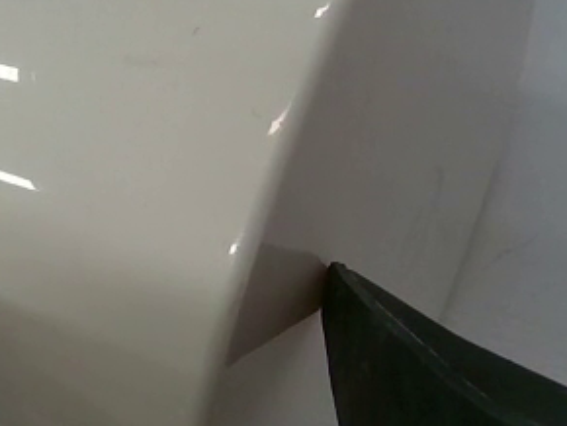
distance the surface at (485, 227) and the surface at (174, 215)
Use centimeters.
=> The distance is about 26.2 cm.
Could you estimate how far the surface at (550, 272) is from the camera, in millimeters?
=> It's 340 mm away.
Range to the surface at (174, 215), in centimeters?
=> Close to 11.0 cm.
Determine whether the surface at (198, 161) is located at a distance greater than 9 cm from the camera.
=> Yes.
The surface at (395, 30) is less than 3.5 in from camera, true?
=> No.
